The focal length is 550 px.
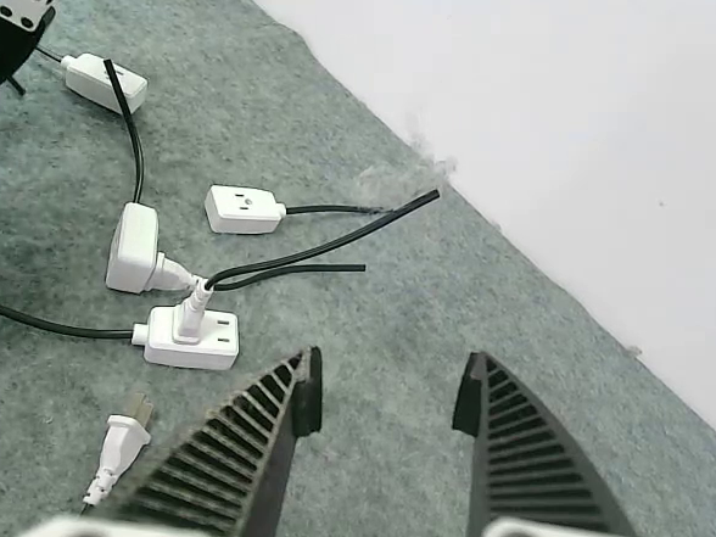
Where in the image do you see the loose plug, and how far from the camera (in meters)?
(117, 438), 0.257 meters

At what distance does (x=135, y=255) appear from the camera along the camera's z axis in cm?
30.8

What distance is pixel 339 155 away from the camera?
524mm

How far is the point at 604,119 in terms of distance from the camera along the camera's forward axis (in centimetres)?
49.9

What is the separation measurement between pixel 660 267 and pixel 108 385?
1.599 ft

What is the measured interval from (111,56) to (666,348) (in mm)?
581

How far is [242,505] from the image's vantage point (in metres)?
0.084

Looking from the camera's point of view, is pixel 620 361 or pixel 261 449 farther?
pixel 620 361

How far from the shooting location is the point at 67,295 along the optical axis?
30.7 cm

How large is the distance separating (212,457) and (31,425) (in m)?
0.216

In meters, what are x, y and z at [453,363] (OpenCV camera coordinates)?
(0.075, 0.074, 0.427)

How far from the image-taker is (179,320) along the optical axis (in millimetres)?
300

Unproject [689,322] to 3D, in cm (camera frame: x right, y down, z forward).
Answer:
(32.4, 5.2, 53.3)

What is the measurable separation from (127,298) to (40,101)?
0.547 feet

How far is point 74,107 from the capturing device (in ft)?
1.292

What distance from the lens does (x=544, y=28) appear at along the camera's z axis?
0.494 metres

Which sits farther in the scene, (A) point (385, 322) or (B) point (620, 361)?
(B) point (620, 361)

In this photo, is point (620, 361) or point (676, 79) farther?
point (620, 361)
